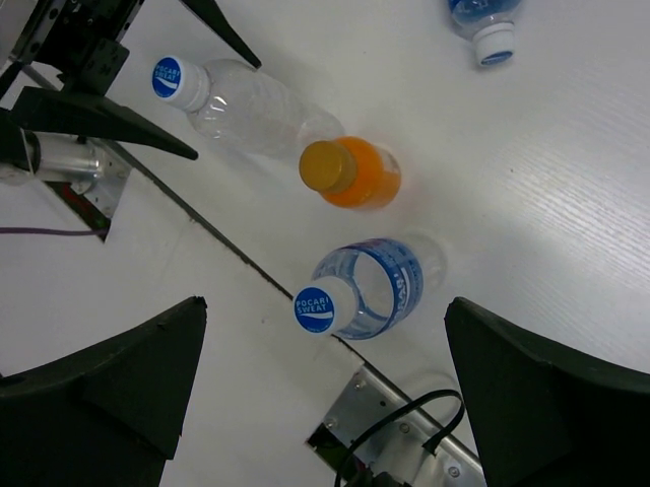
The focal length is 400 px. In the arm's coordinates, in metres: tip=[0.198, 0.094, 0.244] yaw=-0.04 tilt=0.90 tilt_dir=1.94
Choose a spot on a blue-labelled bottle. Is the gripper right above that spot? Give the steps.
Blue-labelled bottle: pixel (369, 284)
Going straight down, the gripper lands at: (411, 271)
Gap right in the picture: about -0.016 m
Gap up in the picture: about -0.005 m
Picture right, in the arm's axes = (cos(yaw), sin(yaw)) = (cos(-0.04), sin(-0.04)) = (0.999, -0.040)
Picture up, in the arm's axes = (-sin(yaw), cos(yaw)) = (0.040, 0.999)
Move = gap right * picture right + gap up * picture up = -0.016 * (0.999, -0.040) + (-0.005) * (0.040, 0.999) = (-0.016, -0.004) m
Target = tip + move = (0.198, 0.094) + (-0.016, -0.004) = (0.182, 0.090) m
Distance to move = sqrt((-0.016)^2 + (-0.004)^2) = 0.016 m
Lined up (within 0.02 m)? 0.016 < 0.02, so yes
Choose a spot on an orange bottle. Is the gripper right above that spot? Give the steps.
Orange bottle: pixel (352, 172)
Going straight down, the gripper lands at: (411, 271)
Gap right in the picture: about -0.055 m
Gap up in the picture: about 0.072 m
Picture right, in the arm's axes = (cos(yaw), sin(yaw)) = (cos(-0.04), sin(-0.04)) = (0.999, -0.040)
Picture up, in the arm's axes = (-sin(yaw), cos(yaw)) = (0.040, 0.999)
Move = gap right * picture right + gap up * picture up = -0.055 * (0.999, -0.040) + 0.072 * (0.040, 0.999) = (-0.052, 0.074) m
Target = tip + move = (0.198, 0.094) + (-0.052, 0.074) = (0.146, 0.168) m
Distance to move = sqrt((-0.052)^2 + 0.074^2) = 0.090 m
Lined up (within 0.02 m)? 0.090 >= 0.02, so no
